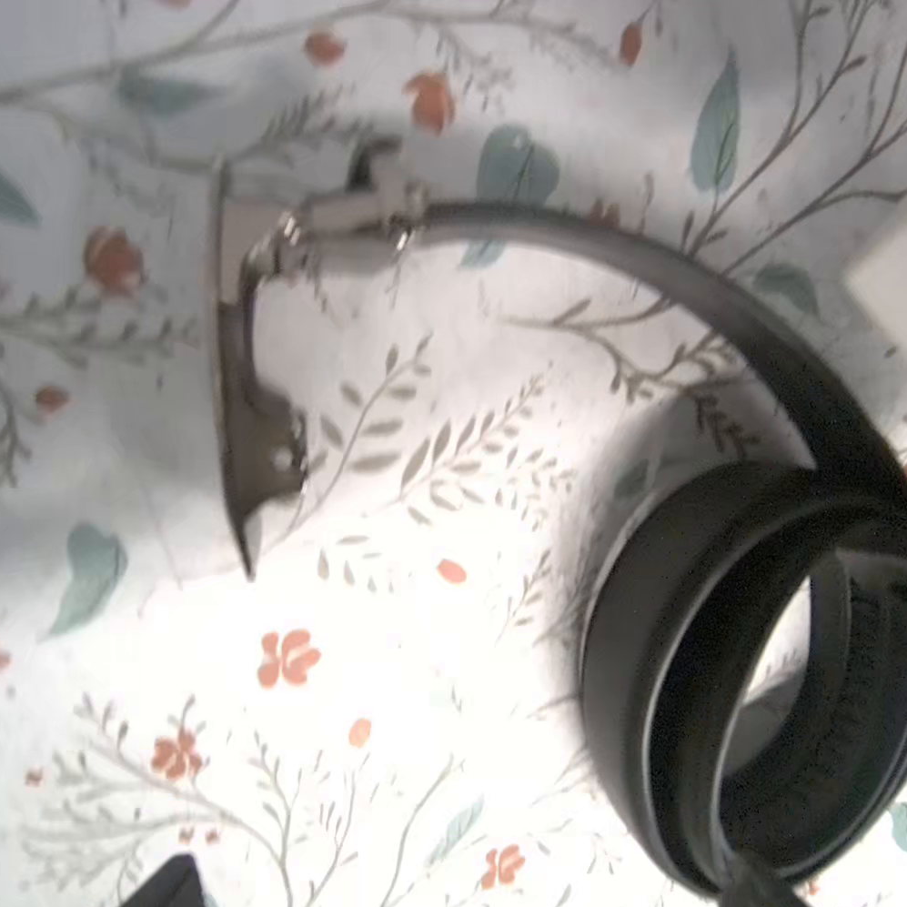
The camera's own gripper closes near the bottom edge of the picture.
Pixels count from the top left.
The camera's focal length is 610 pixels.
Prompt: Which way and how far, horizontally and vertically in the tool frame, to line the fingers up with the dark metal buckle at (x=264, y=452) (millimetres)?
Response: 45 millimetres left, then 41 millimetres up

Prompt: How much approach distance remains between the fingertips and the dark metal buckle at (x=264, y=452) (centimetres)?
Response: 7.2 centimetres

